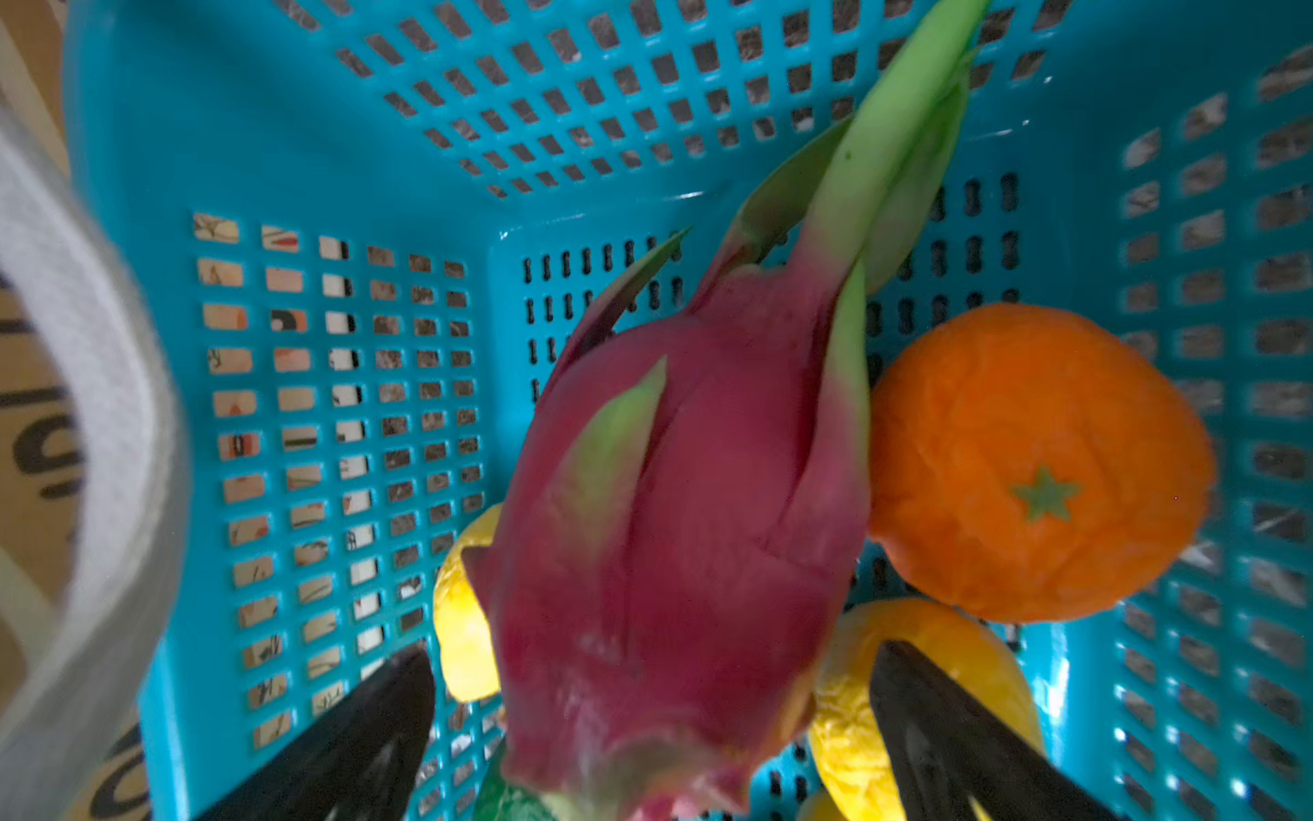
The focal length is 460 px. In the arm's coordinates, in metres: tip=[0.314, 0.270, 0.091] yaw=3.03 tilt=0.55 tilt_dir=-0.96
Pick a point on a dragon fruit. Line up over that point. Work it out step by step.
Dragon fruit: pixel (658, 579)
Spot straight below the gripper: (651, 669)
Error right in the image ≈ 0.007 m
Error up in the image ≈ 0.024 m
Image right, in the arm's axes = (cos(yaw), sin(yaw)) = (cos(3.03), sin(3.03)) = (-0.994, 0.111)
Image up, in the arm's axes = (-sin(yaw), cos(yaw)) = (-0.111, -0.994)
Move = error right * image right + error up * image up = 0.007 * (-0.994, 0.111) + 0.024 * (-0.111, -0.994) = (-0.010, -0.023) m
New position = tip + move = (0.314, 0.270) + (-0.010, -0.023) = (0.304, 0.247) m
Distance to move = sqrt((-0.010)^2 + (-0.023)^2) = 0.025 m
Already lined up (within 0.02 m)? 0.025 >= 0.02, so no
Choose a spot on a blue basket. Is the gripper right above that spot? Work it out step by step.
Blue basket: pixel (376, 183)
Spot straight below the gripper: (651, 669)
Error right in the image ≈ -0.103 m
Error up in the image ≈ 0.115 m
Image right, in the arm's axes = (cos(yaw), sin(yaw)) = (cos(3.03), sin(3.03)) = (-0.994, 0.111)
Image up, in the arm's axes = (-sin(yaw), cos(yaw)) = (-0.111, -0.994)
Move = error right * image right + error up * image up = -0.103 * (-0.994, 0.111) + 0.115 * (-0.111, -0.994) = (0.090, -0.126) m
New position = tip + move = (0.314, 0.270) + (0.090, -0.126) = (0.404, 0.144) m
Distance to move = sqrt(0.090^2 + (-0.126)^2) = 0.155 m
Lined up (within 0.02 m)? 0.155 >= 0.02, so no
